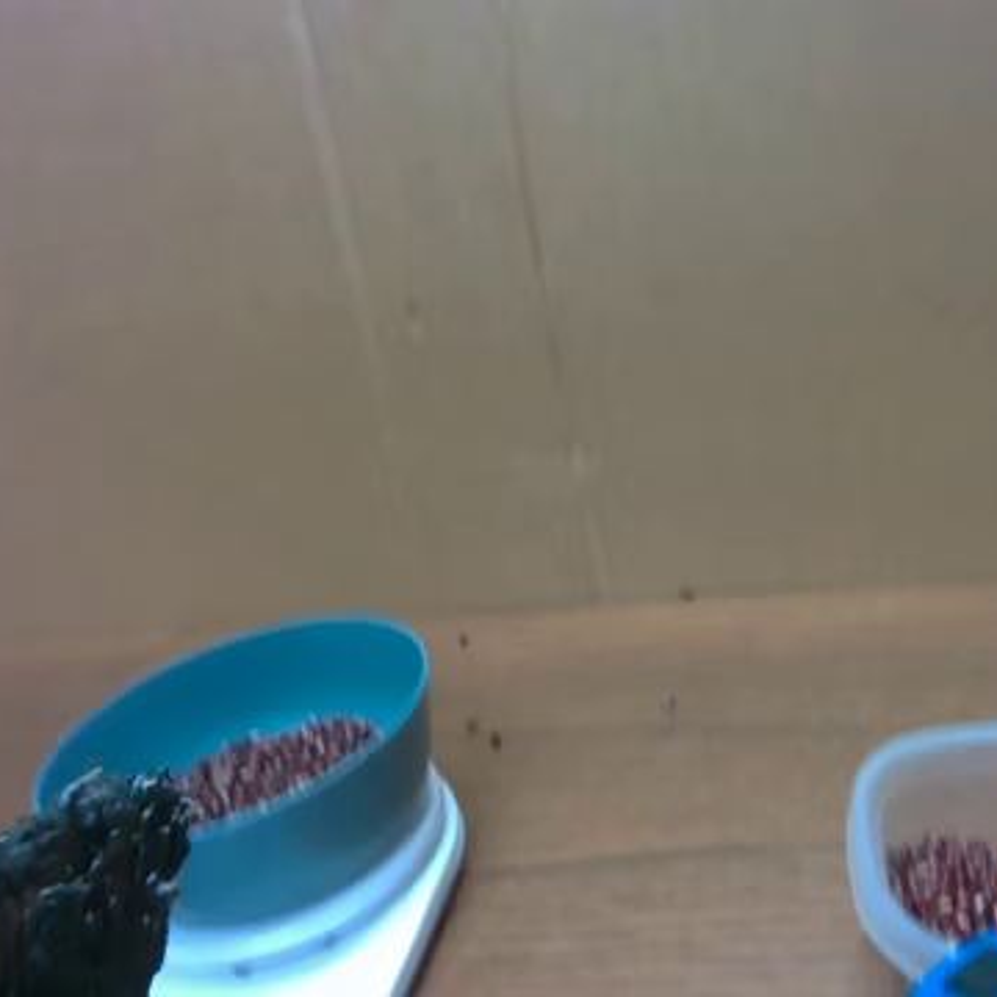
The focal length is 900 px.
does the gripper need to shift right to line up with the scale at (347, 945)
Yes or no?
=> No.
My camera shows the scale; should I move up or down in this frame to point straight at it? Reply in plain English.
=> Shift down, then it points at the scale.
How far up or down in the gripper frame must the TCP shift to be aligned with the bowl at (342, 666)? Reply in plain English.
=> The gripper should go 20.6 cm down.
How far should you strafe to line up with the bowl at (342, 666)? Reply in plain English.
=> Around 15.2 cm to the left.
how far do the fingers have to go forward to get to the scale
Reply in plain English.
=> That'd be 18.2 cm.
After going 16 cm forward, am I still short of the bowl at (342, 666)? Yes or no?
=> Yes.
